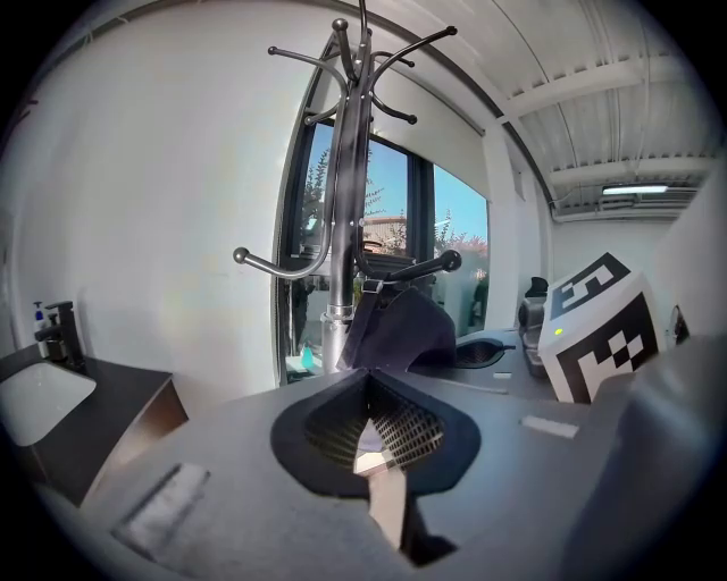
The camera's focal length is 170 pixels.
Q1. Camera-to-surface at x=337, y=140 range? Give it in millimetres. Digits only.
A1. 199

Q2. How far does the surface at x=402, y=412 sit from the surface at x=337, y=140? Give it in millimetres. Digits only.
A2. 307

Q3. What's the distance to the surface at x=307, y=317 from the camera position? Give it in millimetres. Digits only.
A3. 781

